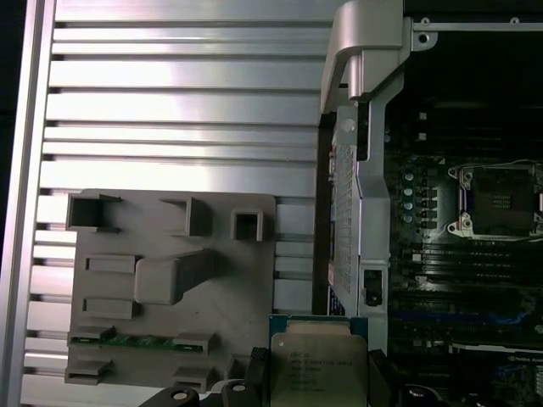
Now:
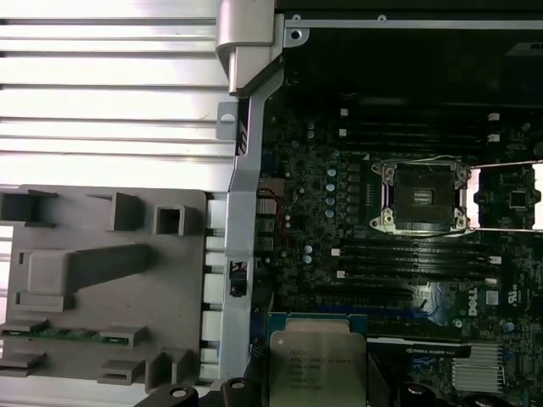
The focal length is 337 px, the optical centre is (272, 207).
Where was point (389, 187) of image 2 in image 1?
[467, 192]
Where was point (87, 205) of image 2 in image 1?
[153, 210]
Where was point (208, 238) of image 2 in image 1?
[277, 243]
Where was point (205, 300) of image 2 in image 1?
[275, 306]
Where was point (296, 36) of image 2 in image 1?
[424, 40]
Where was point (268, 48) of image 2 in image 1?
[396, 52]
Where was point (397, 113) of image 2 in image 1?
[473, 116]
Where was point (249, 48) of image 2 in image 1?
[376, 52]
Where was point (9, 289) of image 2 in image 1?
[74, 295]
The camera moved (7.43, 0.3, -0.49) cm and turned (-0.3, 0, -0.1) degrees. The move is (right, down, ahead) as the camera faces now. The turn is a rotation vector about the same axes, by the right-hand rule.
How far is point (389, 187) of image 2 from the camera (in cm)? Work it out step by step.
Match in image 1: (467, 192)
Lens distortion: small
Corrected for the turn = (467, 192) rotated by (0.3, 0, 0.1) degrees = (467, 191)
Shift in x = 467 - 389 = 78 px
Pixels from centre = 467 - 272 = 195 px
Depth = (focal length × move right - pixels from centre × move ahead) / shift = (337 × 7.43 - 195 × (-0.49)) / 78 = (2503.91 - (-95.55)) / 78 = 2599.46 / 78 = 33.3 cm
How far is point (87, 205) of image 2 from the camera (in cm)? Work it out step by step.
Match in image 1: (153, 210)
Lens distortion: small
Corrected for the turn = (153, 210) rotated by (0.3, 0, 0.1) degrees = (153, 208)
Shift in x = 153 - 87 = 66 px
Pixels from centre = 153 - 272 = -119 px
Depth = (focal length × move right - pixels from centre × move ahead) / shift = (337 × 7.43 - (-119) × (-0.49)) / 66 = (2503.91 - 58.31) / 66 = 2445.6 / 66 = 37.1 cm
